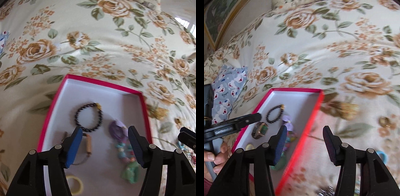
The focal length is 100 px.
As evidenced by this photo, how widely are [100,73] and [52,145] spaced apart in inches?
10.10

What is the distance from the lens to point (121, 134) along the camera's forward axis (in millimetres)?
177

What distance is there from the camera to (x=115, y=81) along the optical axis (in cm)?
29.8

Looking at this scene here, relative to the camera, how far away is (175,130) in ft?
0.708

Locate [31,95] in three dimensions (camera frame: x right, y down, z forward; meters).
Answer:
(-0.179, -0.008, 0.208)

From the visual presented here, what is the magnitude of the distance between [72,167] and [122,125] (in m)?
0.129

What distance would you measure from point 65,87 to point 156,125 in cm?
26.7

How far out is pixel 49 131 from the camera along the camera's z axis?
157mm

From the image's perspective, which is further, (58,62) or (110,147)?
(58,62)

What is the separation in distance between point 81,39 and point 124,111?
334mm

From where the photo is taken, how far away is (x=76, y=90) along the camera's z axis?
0.235 metres

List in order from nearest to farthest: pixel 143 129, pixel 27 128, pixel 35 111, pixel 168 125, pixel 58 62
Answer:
pixel 27 128, pixel 35 111, pixel 143 129, pixel 168 125, pixel 58 62

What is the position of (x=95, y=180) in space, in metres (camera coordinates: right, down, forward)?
(-0.008, 0.145, 0.122)

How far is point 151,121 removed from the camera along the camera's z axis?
232mm

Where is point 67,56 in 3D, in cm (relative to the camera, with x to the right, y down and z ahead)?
(-11.8, -16.0, 33.2)

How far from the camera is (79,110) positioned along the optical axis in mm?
202

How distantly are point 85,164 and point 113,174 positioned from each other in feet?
0.188

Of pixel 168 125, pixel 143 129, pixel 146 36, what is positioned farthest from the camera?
pixel 146 36

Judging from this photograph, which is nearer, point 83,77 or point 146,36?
point 83,77

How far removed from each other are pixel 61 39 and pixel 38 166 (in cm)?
41.8

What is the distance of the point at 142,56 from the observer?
430 millimetres

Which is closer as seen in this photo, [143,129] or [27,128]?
[27,128]

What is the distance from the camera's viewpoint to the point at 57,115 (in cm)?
18.4
